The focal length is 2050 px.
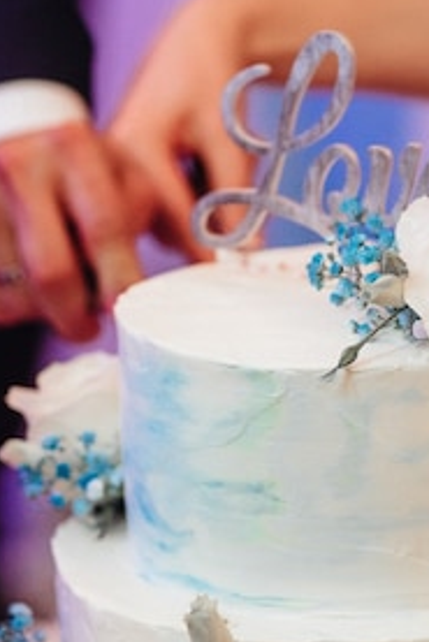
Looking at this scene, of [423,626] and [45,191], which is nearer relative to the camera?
[423,626]

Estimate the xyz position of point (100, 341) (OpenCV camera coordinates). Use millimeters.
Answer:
(-235, 44, 4277)

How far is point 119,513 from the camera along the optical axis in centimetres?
254

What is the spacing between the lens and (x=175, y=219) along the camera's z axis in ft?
12.1

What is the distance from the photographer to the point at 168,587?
2.30 metres

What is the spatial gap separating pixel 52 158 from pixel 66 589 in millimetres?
1515

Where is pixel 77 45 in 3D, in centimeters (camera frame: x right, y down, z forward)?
(-26, -53, 400)

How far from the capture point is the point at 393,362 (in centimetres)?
215

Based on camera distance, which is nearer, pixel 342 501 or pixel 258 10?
pixel 342 501

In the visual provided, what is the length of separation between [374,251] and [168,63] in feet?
5.75

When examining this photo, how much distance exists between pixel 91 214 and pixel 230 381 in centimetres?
149

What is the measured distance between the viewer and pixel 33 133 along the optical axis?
12.4 feet

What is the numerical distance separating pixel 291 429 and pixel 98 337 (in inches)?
76.2

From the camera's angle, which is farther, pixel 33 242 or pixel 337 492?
pixel 33 242

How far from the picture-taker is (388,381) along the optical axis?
2146 mm

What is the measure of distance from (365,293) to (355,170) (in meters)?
0.22

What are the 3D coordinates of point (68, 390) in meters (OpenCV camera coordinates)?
(-0.18, 0.09, 2.60)

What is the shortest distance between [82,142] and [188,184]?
209mm

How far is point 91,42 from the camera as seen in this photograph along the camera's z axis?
4.04 meters

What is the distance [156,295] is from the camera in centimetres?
246

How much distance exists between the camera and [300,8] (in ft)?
12.9
